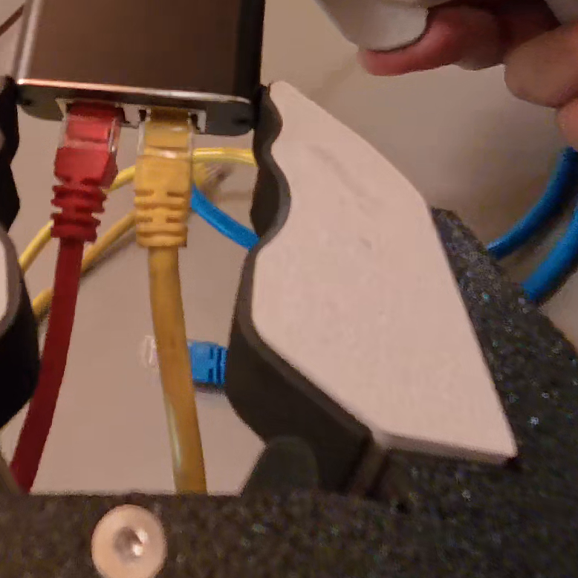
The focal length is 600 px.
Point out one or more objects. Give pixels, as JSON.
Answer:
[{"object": "loose blue plug", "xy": [209, 361]}, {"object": "red cord", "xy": [77, 195]}, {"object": "yellow cord", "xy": [163, 202]}]

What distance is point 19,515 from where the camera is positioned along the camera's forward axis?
53 millimetres

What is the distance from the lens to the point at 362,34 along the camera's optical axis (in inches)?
6.28

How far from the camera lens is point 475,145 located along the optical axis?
23.8 cm

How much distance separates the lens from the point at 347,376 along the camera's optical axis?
0.075 m

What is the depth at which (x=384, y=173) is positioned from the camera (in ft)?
0.336

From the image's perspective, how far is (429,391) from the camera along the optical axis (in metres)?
0.076

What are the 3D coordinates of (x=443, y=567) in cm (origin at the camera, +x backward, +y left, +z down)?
(-6.0, -1.1, 2.1)

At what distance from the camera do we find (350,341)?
7.8 cm

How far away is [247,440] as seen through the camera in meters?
0.205

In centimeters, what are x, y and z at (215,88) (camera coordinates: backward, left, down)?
(-11.4, 1.4, -4.0)
